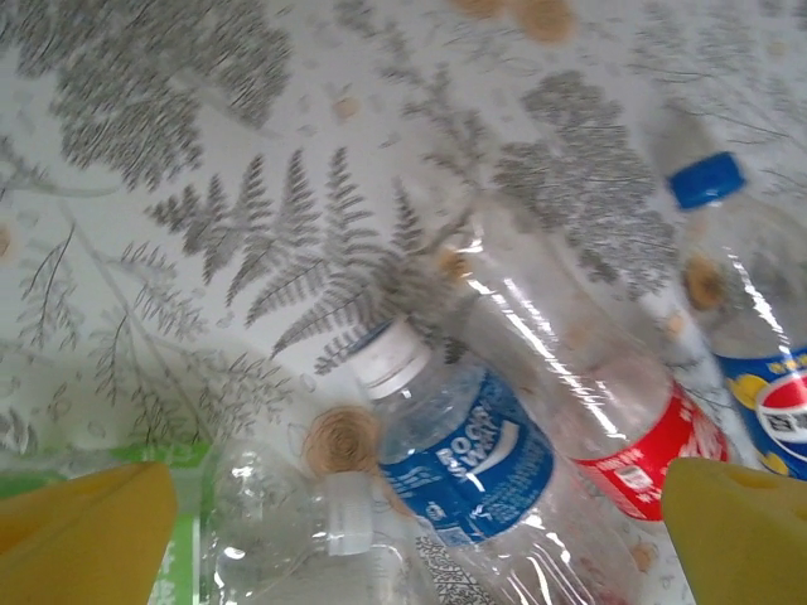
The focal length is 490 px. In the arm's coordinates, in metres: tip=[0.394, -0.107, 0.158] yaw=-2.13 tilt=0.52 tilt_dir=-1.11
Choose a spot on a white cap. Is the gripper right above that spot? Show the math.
White cap: pixel (392, 361)
Spot straight below the gripper: (328, 373)
Error right in the image ≈ 0.021 m
Error up in the image ≈ 0.011 m
Image right, in the arm's axes = (cos(yaw), sin(yaw)) = (cos(-2.13), sin(-2.13)) = (-0.531, -0.848)
Image up, in the arm's axes = (-sin(yaw), cos(yaw)) = (0.848, -0.531)
Move = error right × image right + error up × image up = 0.021 × (-0.531, -0.848) + 0.011 × (0.848, -0.531) = (-0.002, -0.024) m
New position = tip + move = (0.394, -0.107) + (-0.002, -0.024) = (0.392, -0.131) m
Distance to move = √((-0.002)² + (-0.024)²) = 0.024 m
Lined up (within 0.02 m)? 0.024 ≥ 0.02, so no
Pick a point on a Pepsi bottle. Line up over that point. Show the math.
Pepsi bottle: pixel (757, 380)
Spot straight below the gripper: (328, 373)
Error right in the image ≈ 0.206 m
Error up in the image ≈ -0.008 m
Image right, in the arm's axes = (cos(yaw), sin(yaw)) = (cos(-2.13), sin(-2.13)) = (-0.531, -0.848)
Image up, in the arm's axes = (-sin(yaw), cos(yaw)) = (0.848, -0.531)
Move = error right × image right + error up × image up = 0.206 × (-0.531, -0.848) + (-0.008) × (0.848, -0.531) = (-0.116, -0.170) m
New position = tip + move = (0.394, -0.107) + (-0.116, -0.170) = (0.278, -0.277) m
Distance to move = √((-0.116)² + (-0.170)²) = 0.206 m
Lined up already (within 0.02 m)? 0.206 ≥ 0.02, so no
